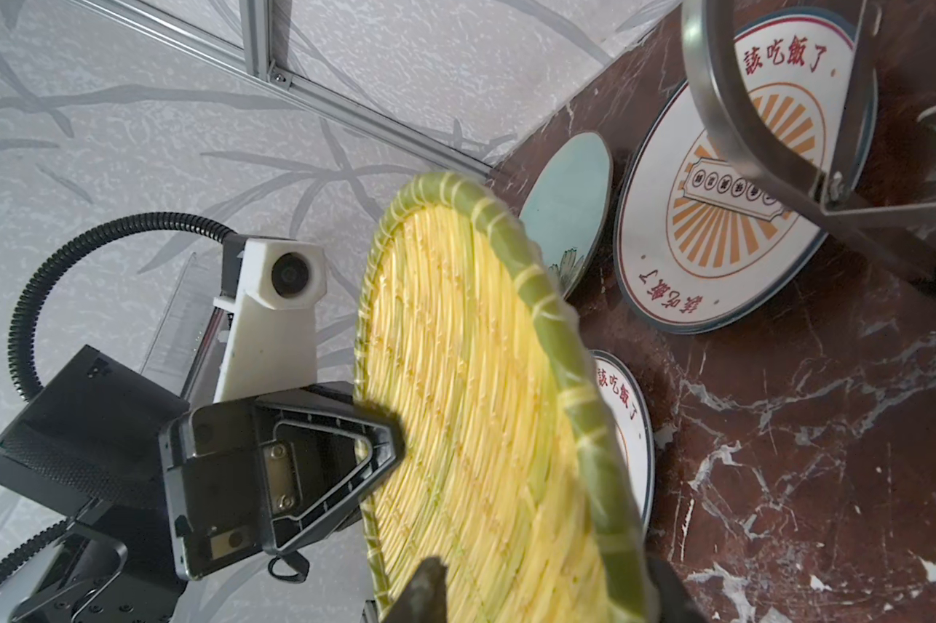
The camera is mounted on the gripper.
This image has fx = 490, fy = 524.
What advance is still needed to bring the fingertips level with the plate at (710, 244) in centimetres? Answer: 24.8 cm
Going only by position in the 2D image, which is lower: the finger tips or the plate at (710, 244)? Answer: the finger tips
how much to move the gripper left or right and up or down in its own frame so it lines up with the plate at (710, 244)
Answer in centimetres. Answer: 12.2 cm to the right, then 3.1 cm down
